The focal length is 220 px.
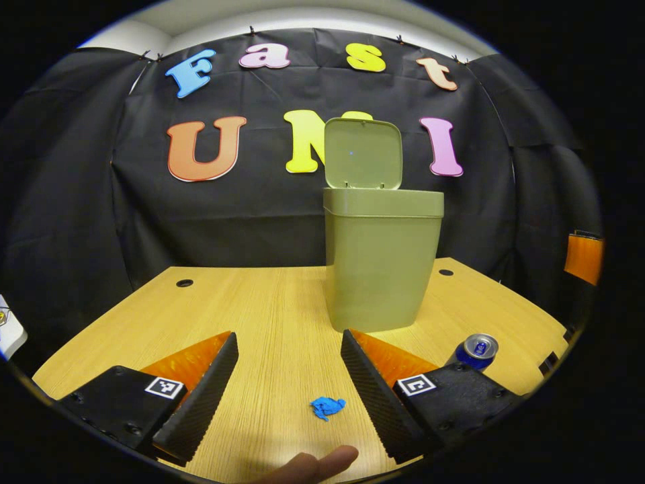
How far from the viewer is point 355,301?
32.7cm

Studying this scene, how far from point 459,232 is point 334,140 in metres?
0.678

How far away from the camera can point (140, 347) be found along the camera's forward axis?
223 mm

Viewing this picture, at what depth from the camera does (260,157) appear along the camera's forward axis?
2.125ft

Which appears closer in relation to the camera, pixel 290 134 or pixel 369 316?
pixel 369 316

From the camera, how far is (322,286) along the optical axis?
1.791 ft

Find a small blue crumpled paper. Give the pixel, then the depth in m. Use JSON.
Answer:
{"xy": [327, 407], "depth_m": 0.179}

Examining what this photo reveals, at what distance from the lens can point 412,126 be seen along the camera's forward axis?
2.329ft

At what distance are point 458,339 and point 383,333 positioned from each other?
149 millimetres

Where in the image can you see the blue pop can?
(475, 350)

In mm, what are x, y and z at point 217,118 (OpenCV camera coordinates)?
(-350, -508, 578)

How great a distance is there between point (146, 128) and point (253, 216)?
1.978ft

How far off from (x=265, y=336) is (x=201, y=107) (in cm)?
85.3

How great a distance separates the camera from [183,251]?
656 mm

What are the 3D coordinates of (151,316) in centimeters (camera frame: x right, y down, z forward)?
(-35.6, 18.1, 32.2)

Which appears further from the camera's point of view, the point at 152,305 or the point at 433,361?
the point at 152,305

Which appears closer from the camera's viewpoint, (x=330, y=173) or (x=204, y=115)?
(x=330, y=173)

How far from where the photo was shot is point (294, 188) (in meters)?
0.691

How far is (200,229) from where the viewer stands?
64.9cm

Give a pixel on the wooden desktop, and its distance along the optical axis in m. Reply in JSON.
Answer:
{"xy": [267, 302], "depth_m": 0.450}

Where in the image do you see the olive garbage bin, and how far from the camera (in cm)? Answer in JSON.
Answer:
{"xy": [381, 259], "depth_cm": 30.5}
